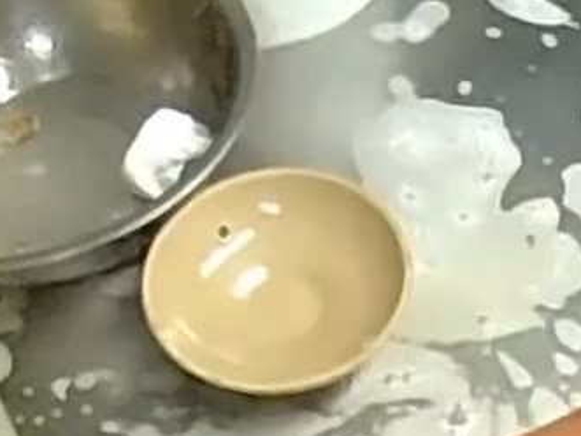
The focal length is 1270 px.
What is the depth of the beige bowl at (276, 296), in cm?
69.9
